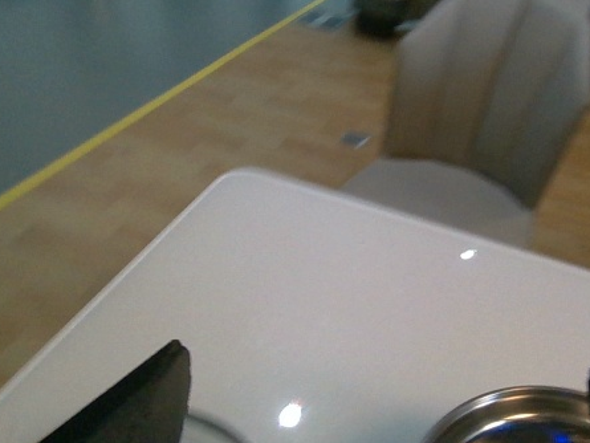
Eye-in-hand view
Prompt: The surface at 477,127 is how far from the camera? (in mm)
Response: 1407 mm

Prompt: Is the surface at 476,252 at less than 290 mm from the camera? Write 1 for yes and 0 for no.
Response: 0

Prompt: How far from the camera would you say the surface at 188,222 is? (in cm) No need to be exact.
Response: 69 cm

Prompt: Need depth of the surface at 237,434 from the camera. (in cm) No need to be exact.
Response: 45 cm

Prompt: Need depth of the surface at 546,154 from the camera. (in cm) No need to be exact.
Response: 124 cm

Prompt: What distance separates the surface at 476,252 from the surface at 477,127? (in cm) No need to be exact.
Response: 81 cm

